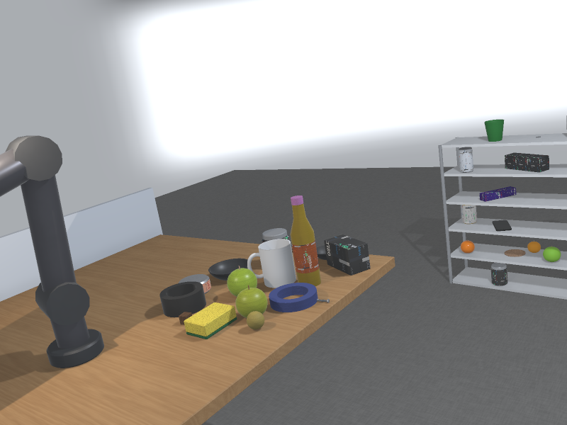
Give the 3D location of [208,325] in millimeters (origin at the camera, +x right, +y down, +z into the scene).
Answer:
(-163, 247, 1187)

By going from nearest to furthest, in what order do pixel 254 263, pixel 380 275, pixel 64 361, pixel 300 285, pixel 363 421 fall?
pixel 64 361, pixel 300 285, pixel 380 275, pixel 254 263, pixel 363 421

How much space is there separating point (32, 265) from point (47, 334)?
1.450 feet

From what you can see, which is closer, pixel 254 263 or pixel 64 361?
pixel 64 361

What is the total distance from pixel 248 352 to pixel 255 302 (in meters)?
0.143

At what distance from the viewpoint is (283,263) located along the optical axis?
139.3cm

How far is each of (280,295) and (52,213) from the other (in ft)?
1.799

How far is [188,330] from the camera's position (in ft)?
3.982

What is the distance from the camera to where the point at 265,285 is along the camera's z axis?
143.3cm

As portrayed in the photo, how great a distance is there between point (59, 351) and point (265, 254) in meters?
0.526

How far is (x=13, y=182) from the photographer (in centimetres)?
104.2

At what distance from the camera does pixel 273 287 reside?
1409mm

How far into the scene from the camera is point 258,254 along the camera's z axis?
1.417m

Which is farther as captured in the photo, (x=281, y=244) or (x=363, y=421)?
(x=363, y=421)

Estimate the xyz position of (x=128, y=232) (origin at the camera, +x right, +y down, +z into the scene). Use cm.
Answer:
(-56.7, 7.4, 199.0)

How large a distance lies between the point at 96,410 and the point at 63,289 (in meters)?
0.274

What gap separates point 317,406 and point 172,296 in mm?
966

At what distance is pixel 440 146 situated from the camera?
9.106 feet

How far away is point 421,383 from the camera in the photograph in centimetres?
212.5

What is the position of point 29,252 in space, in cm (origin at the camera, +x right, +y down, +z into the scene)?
(-79.6, 12.5, 170.3)

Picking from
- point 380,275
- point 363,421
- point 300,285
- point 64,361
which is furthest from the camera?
point 363,421

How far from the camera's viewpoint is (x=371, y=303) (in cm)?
287.9
